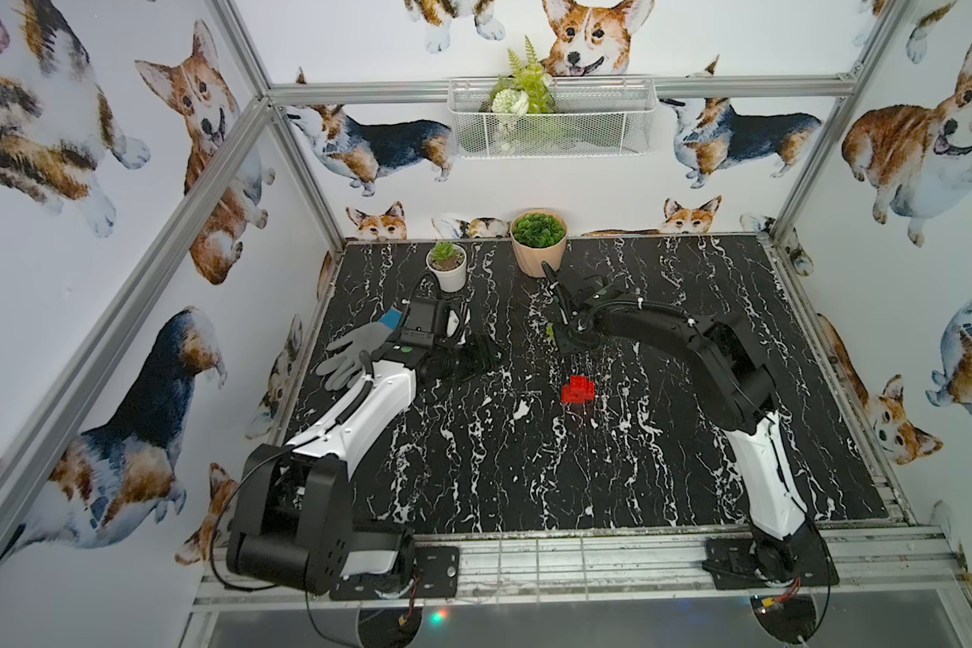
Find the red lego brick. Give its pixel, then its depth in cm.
(580, 389), 91.2 cm
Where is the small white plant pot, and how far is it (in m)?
(448, 260), 1.093 m
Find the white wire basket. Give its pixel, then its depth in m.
(493, 117), 0.860 m
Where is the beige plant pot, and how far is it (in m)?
(538, 236), 1.092 m
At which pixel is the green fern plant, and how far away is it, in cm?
(527, 89), 84.4 cm
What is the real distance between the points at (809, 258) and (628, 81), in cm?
64.8
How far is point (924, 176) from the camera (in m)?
0.828
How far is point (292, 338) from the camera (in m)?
1.053
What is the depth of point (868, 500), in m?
0.823
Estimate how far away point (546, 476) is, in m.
0.853
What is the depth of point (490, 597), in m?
0.734
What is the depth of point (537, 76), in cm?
83.6
